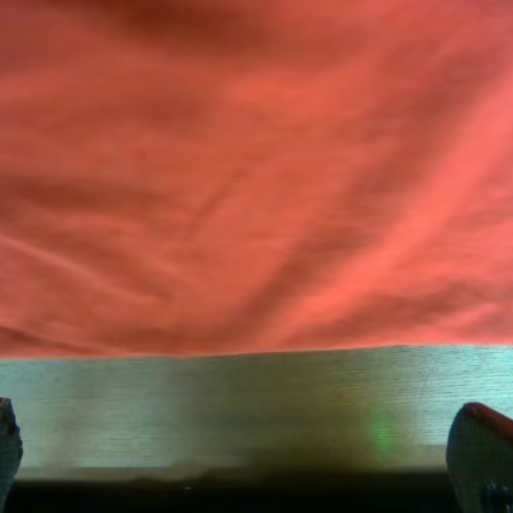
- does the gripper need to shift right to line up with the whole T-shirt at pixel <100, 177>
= No
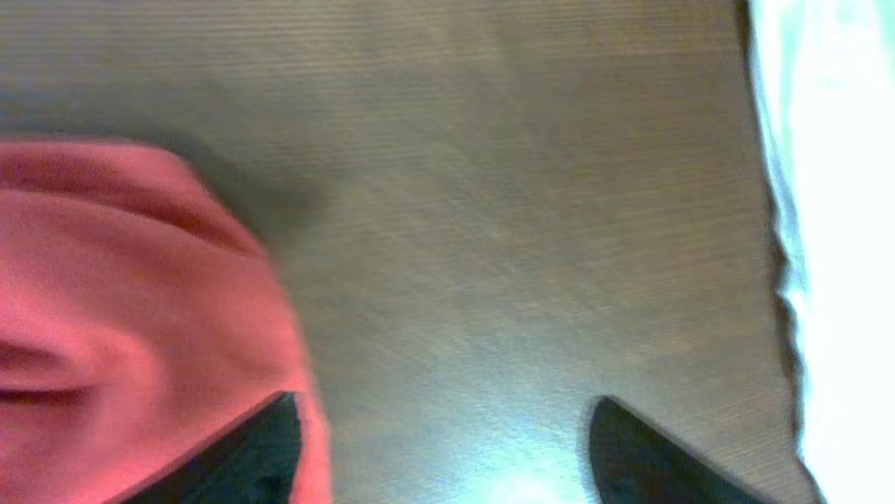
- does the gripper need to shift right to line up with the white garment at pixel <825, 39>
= Yes
